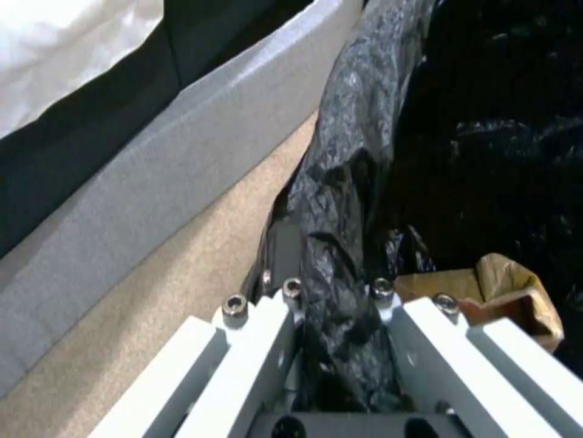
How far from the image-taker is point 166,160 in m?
0.487

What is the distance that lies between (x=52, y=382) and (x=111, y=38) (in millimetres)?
395

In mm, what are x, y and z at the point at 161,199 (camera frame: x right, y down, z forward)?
(-226, -22, 511)

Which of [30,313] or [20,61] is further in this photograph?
[30,313]

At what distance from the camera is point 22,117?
0.932 ft

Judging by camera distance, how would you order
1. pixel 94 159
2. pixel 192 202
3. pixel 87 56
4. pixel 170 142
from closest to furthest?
pixel 87 56
pixel 94 159
pixel 170 142
pixel 192 202

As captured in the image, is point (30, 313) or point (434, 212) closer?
point (434, 212)

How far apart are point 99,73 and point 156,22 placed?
8.9cm

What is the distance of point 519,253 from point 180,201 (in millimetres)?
500

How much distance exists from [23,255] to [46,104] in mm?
171

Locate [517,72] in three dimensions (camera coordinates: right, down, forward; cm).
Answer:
(13.0, -6.2, 16.8)

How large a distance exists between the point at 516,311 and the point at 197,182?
502 mm

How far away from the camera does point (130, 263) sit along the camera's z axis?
521mm

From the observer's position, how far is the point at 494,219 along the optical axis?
0.701 feet

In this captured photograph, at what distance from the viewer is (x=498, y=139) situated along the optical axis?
190mm

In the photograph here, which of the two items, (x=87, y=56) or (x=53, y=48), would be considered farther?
(x=87, y=56)

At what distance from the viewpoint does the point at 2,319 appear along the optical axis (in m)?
0.384

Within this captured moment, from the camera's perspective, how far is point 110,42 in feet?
1.059

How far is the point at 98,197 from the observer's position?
0.423m

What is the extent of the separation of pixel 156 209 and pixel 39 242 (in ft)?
0.544

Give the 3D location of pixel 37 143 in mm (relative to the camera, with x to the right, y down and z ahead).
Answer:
(-282, -60, 324)

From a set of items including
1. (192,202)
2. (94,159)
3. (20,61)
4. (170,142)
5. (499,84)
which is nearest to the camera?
(499,84)

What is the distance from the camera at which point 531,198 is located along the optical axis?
0.656 ft
